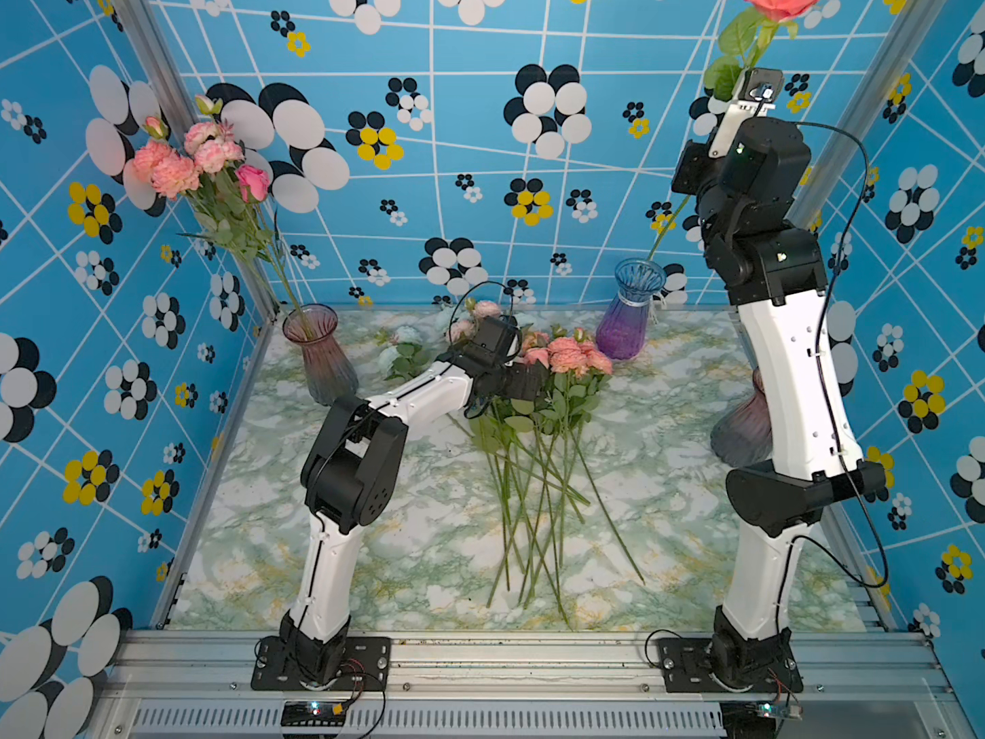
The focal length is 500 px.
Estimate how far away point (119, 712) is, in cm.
72.0
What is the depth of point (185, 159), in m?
0.765
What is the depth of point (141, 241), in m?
0.822
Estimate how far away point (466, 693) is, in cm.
73.6
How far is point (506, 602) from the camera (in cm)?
81.5
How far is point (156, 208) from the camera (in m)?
0.839
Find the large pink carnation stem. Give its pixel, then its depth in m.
(165, 171), 0.745 m
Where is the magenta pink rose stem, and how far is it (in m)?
(252, 181), 0.798 m
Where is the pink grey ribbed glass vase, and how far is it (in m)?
(332, 382), 0.992 m
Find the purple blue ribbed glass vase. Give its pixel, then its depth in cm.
(624, 317), 103.5 cm
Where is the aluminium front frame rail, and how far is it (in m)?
(186, 685), 0.746 m
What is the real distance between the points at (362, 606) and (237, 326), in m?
0.675
